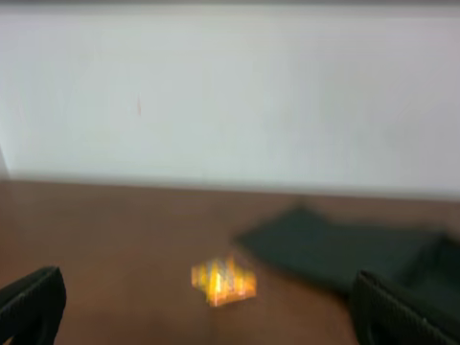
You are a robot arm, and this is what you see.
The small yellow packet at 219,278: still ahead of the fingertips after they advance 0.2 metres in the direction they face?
yes

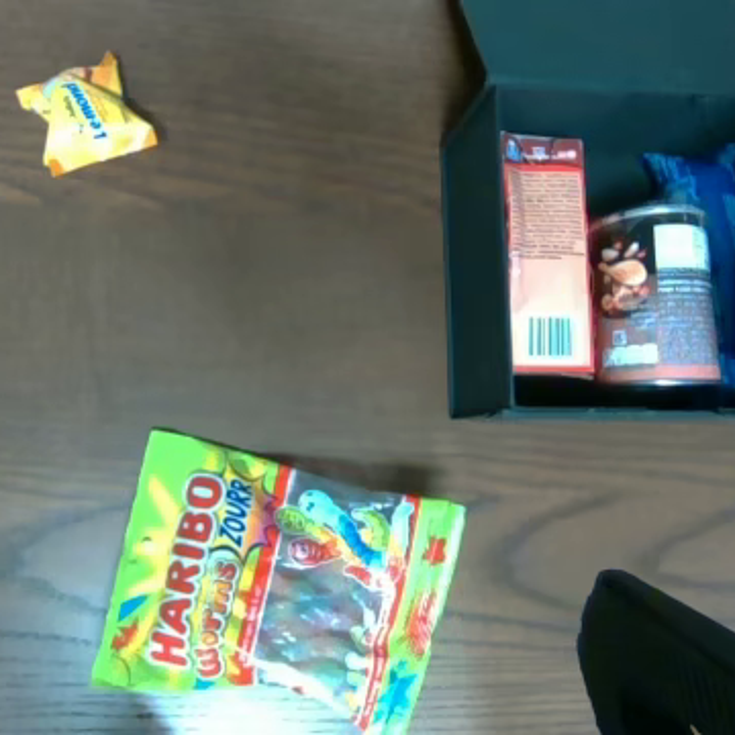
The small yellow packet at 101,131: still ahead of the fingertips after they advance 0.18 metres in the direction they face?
yes

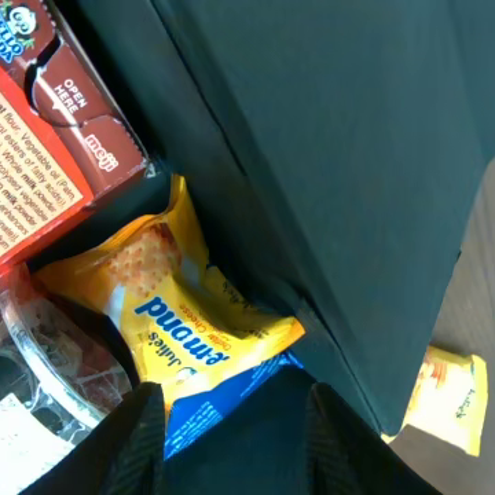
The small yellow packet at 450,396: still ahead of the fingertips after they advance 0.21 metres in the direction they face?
no

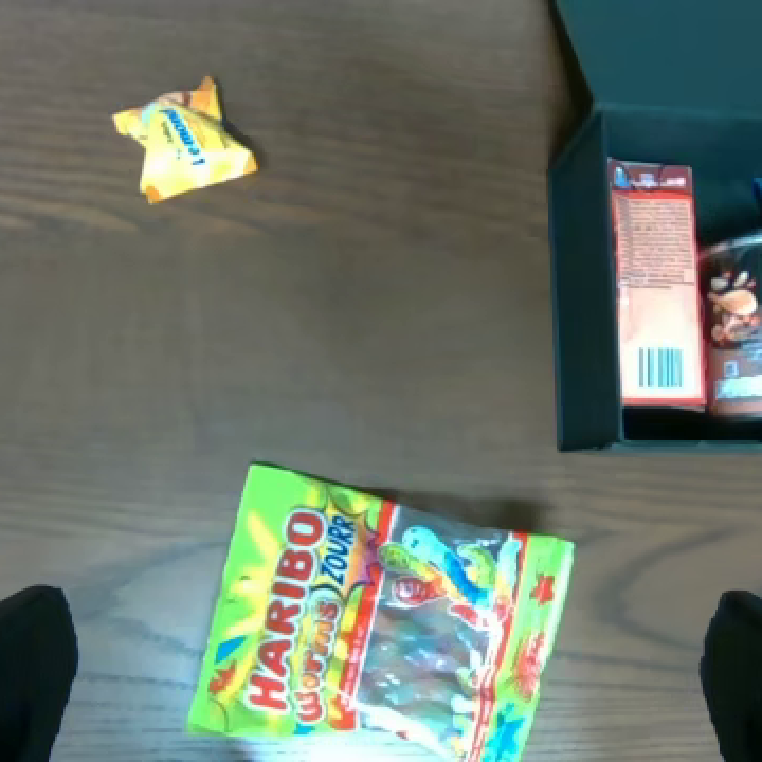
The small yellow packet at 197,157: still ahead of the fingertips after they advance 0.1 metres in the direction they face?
yes

